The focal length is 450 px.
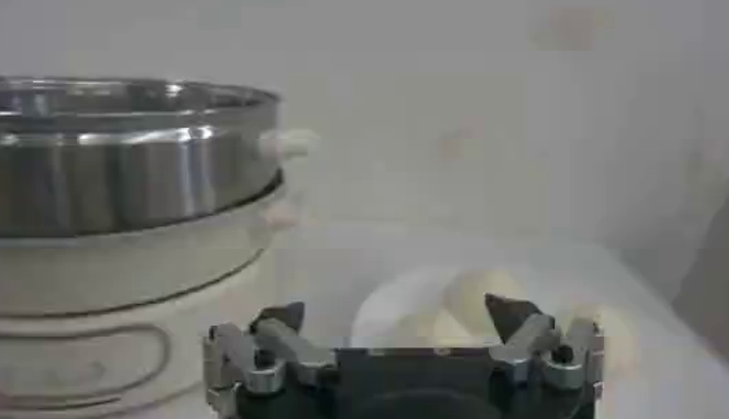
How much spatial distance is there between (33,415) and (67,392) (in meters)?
0.035

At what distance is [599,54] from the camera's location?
64.3cm

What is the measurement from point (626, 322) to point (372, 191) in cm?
41.3

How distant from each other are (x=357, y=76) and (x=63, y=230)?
503 mm

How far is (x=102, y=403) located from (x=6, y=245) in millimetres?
136

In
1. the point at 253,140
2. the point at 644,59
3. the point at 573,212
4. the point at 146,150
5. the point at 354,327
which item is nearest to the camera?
the point at 146,150

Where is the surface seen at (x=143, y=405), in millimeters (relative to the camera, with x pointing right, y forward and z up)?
(-165, 339, -146)

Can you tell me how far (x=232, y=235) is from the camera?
0.323 meters

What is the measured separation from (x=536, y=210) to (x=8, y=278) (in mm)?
674

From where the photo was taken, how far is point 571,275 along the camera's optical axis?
59.1cm

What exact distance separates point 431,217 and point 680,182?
1.311 feet

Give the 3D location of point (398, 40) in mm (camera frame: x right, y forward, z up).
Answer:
(51, 659, 251)

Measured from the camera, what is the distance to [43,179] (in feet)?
0.799

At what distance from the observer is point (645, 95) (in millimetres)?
656

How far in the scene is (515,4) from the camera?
24.77 inches

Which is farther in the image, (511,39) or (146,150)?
(511,39)

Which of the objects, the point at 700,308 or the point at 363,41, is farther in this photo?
the point at 700,308

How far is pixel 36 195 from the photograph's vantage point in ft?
0.808

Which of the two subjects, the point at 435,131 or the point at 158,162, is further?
the point at 435,131

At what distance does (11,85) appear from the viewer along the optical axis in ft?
1.355

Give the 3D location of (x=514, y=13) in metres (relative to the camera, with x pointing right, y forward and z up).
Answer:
(0.217, 0.633, 0.284)

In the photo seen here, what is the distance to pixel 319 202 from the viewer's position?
0.751 meters

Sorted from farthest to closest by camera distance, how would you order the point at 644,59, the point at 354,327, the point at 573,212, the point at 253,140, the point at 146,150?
the point at 573,212, the point at 644,59, the point at 354,327, the point at 253,140, the point at 146,150
